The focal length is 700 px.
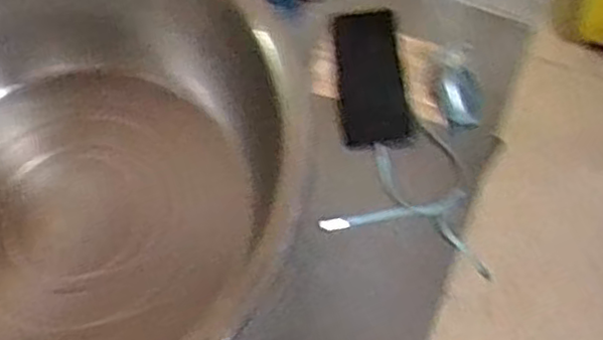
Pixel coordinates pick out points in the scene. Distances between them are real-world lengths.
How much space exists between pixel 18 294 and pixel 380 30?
0.463 m

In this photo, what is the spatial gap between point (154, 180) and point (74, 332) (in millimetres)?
173

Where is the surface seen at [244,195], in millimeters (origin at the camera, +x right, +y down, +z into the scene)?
(-60, 27, 736)

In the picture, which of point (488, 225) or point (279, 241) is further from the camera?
point (488, 225)

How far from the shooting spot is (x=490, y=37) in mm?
865

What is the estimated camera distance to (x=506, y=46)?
85.6 cm

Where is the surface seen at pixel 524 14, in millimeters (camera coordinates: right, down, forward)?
(264, -184, 823)

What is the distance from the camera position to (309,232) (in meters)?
0.722

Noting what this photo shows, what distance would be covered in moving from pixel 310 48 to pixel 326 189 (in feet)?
0.540

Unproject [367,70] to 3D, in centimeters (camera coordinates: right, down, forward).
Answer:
(7.2, -10.8, 75.8)

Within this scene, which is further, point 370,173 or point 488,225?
point 488,225

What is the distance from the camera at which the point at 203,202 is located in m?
0.748

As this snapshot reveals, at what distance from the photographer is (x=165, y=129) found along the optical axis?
0.735 meters

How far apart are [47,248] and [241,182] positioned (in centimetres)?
20.5

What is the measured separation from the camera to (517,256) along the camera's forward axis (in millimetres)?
1518

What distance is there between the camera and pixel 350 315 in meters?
0.720

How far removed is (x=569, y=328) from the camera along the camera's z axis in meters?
1.537

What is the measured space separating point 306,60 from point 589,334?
107.9 centimetres

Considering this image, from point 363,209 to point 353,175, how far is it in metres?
0.040

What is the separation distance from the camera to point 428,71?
742 millimetres

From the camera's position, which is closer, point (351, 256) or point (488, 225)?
point (351, 256)
